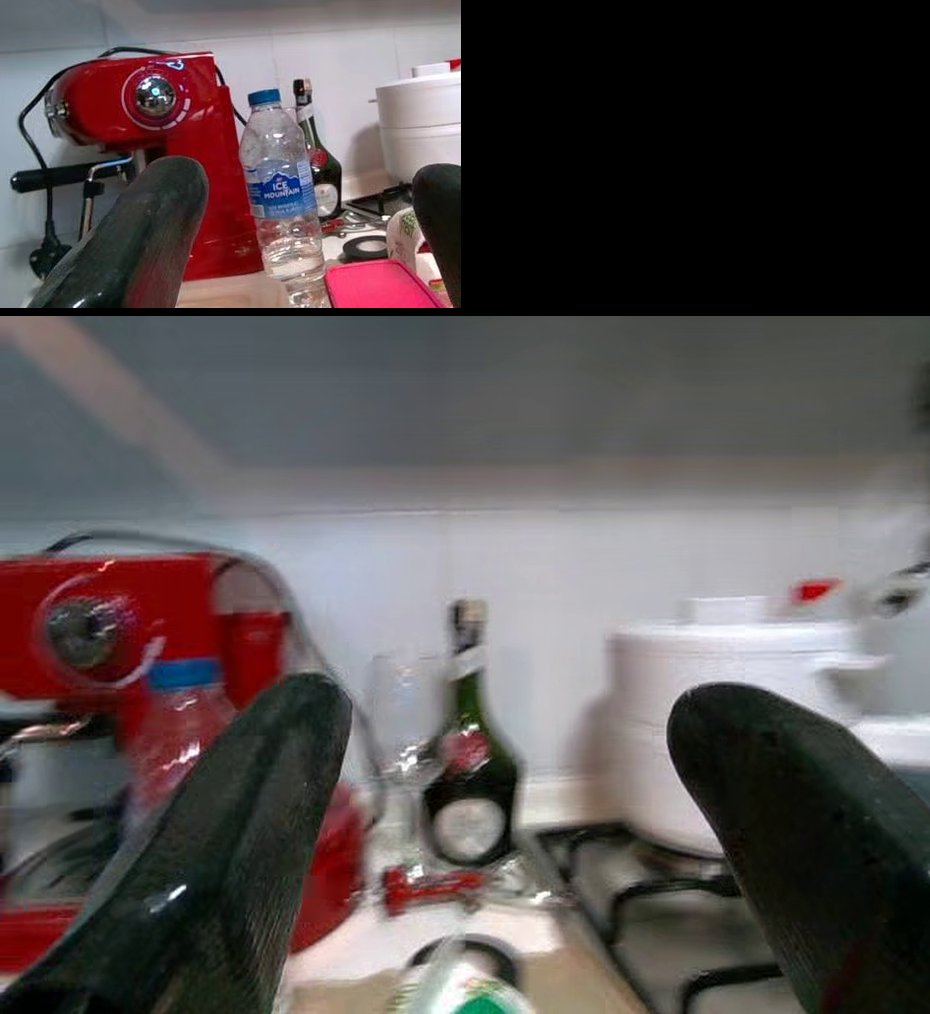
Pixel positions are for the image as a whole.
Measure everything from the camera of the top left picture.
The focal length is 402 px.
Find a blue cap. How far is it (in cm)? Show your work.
Location: (265, 97)
Edges: (247, 99), (279, 94)
Size in the image = sqrt((279 - 247)^2 + (99 - 94)^2) = 32 px
True size ≈ 3.0 cm
Depth = focal length * true size / size in the image = 402 * 3.0 / 32 = 37.7 cm
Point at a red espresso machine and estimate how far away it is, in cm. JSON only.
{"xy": [203, 132], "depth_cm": 48.0}
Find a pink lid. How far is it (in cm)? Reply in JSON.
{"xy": [386, 302], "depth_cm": 25.2}
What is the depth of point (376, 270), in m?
0.299
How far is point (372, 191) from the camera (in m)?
0.775
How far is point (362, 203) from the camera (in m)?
0.680
